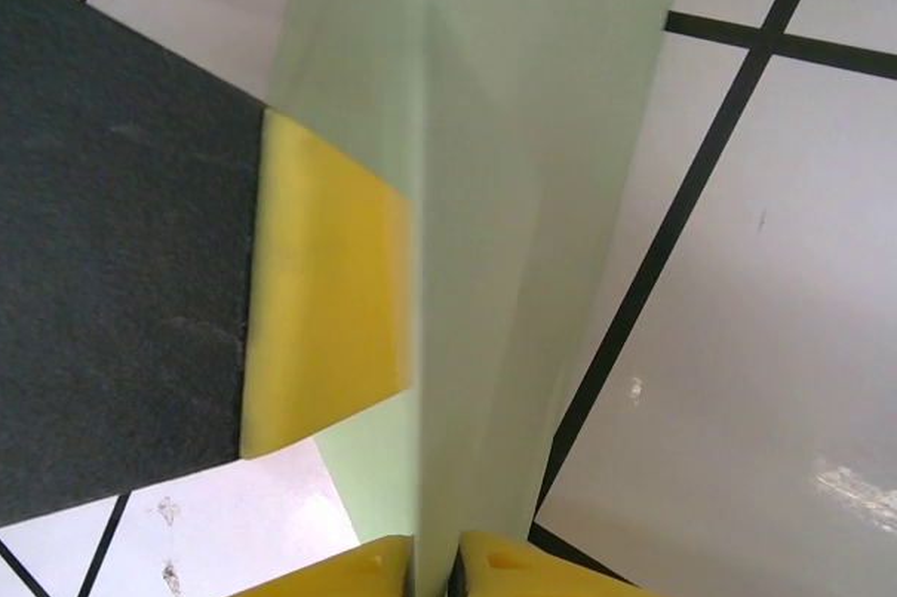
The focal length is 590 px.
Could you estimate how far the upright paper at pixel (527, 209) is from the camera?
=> 11.8 centimeters
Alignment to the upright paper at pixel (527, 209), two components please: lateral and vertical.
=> right: 1.9 centimeters; up: 4.5 centimeters
